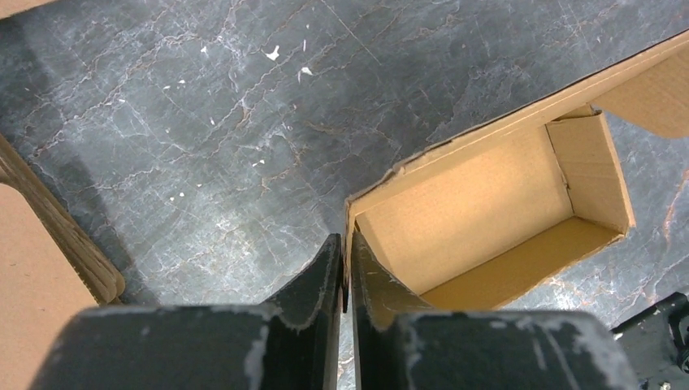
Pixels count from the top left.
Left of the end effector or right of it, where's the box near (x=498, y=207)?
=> right
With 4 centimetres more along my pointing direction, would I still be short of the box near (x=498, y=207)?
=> yes
